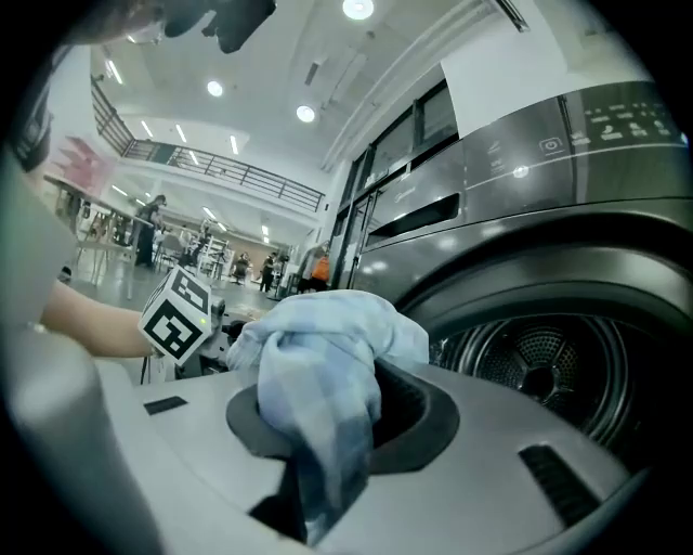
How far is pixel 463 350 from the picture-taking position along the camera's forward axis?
1.409 feet

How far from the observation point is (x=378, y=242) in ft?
0.908

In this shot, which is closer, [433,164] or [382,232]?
[433,164]

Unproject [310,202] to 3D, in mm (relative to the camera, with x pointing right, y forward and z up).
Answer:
(-1214, 5328, 2452)

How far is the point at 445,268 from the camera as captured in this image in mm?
133

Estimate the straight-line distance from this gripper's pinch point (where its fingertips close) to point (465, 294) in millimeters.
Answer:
117

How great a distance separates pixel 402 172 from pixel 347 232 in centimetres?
165.0

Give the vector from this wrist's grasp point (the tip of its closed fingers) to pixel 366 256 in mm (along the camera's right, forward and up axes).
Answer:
(43, 171, 82)

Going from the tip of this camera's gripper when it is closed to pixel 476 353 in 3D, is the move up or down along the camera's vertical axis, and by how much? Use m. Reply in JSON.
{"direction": "down", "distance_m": 0.208}

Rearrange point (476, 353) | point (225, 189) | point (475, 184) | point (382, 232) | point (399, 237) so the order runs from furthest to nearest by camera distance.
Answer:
point (225, 189) > point (476, 353) > point (382, 232) > point (399, 237) > point (475, 184)

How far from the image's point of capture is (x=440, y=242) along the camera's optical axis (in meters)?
0.141

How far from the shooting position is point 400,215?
0.218 m

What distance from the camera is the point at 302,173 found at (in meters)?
5.030

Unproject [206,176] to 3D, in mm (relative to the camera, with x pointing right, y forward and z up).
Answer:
(-4294, 3686, 2995)

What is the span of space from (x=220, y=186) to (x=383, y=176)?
484.8cm

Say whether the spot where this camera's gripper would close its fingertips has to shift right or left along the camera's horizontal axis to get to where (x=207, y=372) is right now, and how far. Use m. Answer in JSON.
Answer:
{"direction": "left", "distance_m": 0.169}

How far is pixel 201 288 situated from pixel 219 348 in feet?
0.262

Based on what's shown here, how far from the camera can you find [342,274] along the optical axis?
3220 mm

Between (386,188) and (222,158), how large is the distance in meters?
5.169

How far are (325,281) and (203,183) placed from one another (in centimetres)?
498.9

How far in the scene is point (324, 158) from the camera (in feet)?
16.721

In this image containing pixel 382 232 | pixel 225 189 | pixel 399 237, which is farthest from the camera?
pixel 225 189

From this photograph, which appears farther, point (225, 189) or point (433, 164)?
point (225, 189)

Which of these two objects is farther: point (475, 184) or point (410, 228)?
point (410, 228)

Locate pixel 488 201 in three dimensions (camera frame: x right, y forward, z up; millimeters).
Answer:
(117, 102, 59)

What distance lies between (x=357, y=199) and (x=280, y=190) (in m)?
2.957

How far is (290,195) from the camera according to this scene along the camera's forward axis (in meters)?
5.068
